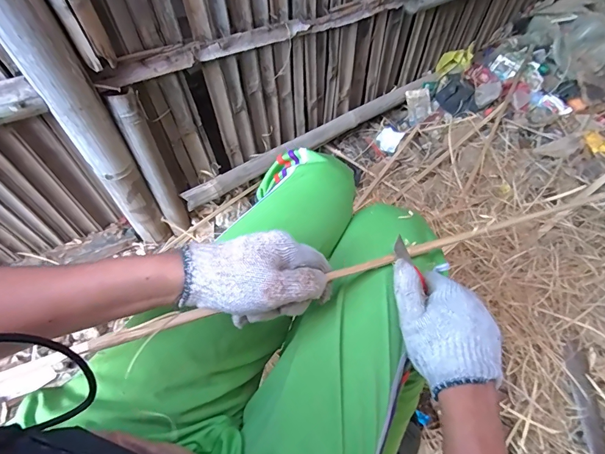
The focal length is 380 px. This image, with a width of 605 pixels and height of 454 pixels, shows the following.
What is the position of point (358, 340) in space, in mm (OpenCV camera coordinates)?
(60, 119, 402)

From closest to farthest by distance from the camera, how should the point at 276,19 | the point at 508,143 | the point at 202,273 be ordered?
the point at 202,273 → the point at 276,19 → the point at 508,143

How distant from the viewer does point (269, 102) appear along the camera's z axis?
0.88 meters

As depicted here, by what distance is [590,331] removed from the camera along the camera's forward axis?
78.9 cm

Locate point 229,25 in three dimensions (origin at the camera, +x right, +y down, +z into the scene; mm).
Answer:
(-133, -369, 698)

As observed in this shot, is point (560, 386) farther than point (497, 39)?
No

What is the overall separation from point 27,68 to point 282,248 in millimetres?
483

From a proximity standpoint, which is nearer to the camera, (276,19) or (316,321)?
(316,321)

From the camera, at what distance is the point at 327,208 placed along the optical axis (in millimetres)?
475

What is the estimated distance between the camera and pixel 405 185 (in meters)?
1.01

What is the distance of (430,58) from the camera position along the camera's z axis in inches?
43.75

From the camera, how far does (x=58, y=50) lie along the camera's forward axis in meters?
0.55

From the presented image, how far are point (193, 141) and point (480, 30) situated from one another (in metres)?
0.94

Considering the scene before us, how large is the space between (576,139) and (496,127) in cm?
20.3

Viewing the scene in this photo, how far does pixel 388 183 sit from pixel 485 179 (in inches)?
10.14

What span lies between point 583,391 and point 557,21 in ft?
3.57

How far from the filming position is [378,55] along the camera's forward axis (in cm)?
98.1

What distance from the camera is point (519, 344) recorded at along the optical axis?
0.76 meters

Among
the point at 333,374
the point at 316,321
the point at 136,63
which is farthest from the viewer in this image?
the point at 136,63

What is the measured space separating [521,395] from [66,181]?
3.350 ft

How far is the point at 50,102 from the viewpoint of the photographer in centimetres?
59.7

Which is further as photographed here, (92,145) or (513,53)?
(513,53)
